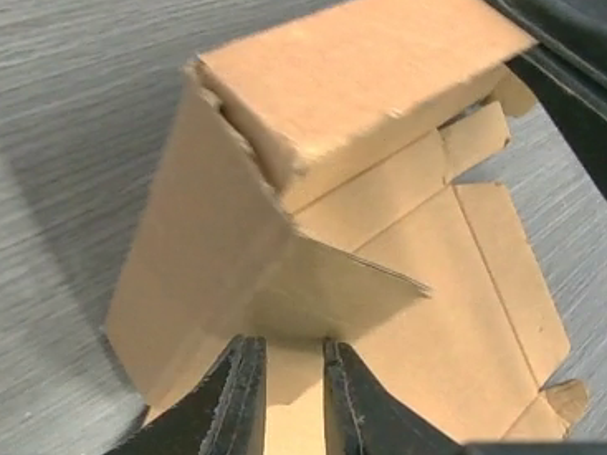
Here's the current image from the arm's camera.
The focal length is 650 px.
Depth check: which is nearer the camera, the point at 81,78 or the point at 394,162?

The point at 81,78 is closest.

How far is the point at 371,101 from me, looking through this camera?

Estimated at 0.127 m.

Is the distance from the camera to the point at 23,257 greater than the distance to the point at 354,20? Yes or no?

Yes

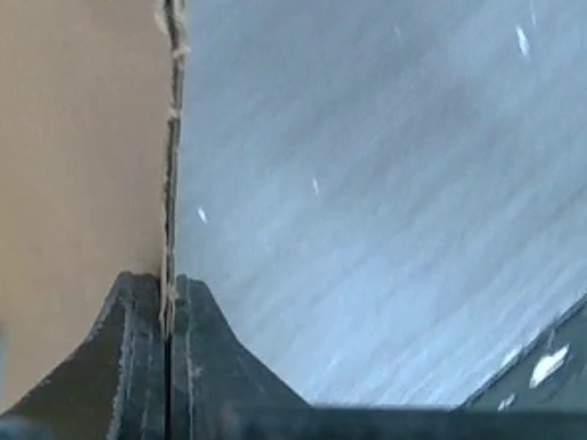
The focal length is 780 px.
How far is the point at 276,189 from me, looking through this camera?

Estimated at 0.331 m.

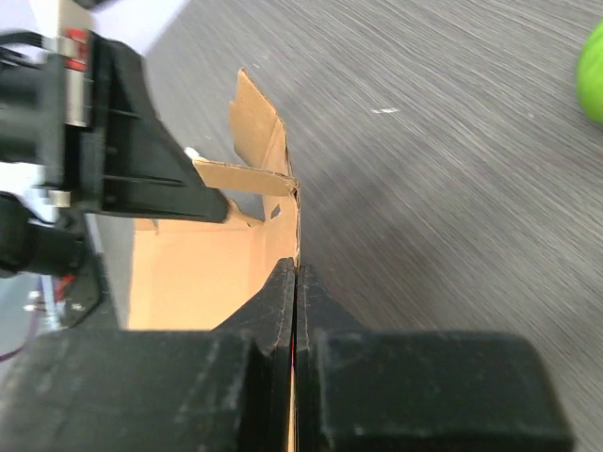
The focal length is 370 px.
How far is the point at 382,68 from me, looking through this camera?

Estimated at 0.337 m.

